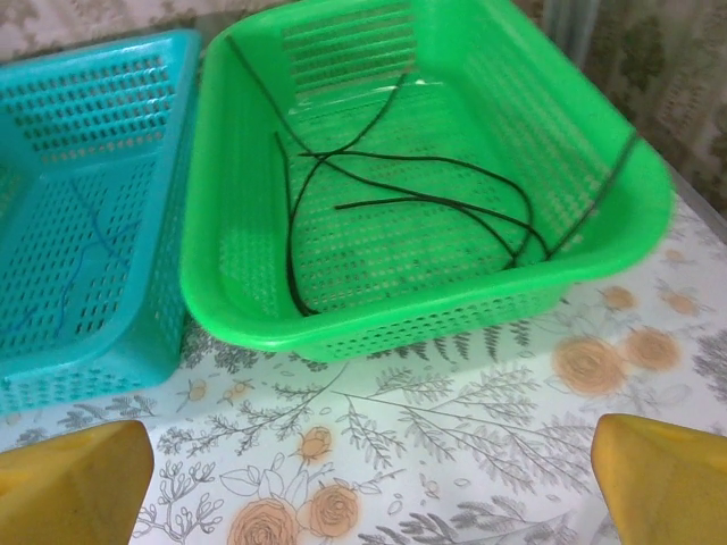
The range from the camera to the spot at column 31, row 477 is 69 mm.
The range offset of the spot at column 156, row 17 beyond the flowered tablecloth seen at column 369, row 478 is 193 mm.
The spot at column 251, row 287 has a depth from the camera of 287 mm.
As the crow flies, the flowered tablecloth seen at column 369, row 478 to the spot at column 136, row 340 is 154 mm.
